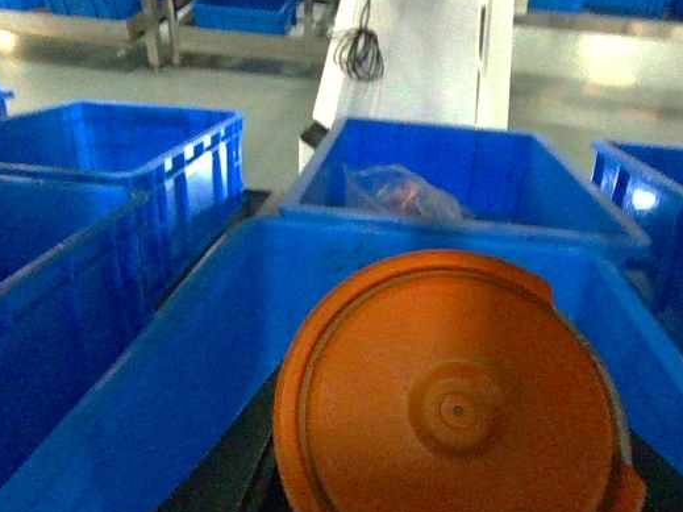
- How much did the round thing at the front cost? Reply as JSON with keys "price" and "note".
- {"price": null, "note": "can't tell the price from a photo"}
- I'm trying to tell which is farther from the camera, the round orange cap seen at [454, 411] or the spot at [502, 167]. Answer in a sentence.
- The spot at [502, 167] is further.
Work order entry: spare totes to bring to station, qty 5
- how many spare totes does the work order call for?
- The work order calls for 5 spare totes.
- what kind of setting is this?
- Indoor work area with plastic bins
- How far apart, point to point, are the spot at [583, 356] and the spot at [600, 228] in inches? Tell me briefly.
- Close to 22.4in.
- Estimate the depth separation of the spot at [213, 123] relative to the spot at [600, 228]. In inches, please. Answer in a sentence.
- The spot at [213, 123] is farther by 14.8in.
- Estimate how far the spot at [50, 253] lies from the round orange cap seen at [454, 411] in the physical scene. In inches, please. Tell me briefly.
- Around 16.0in.
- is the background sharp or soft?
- Soft and a bit blurry
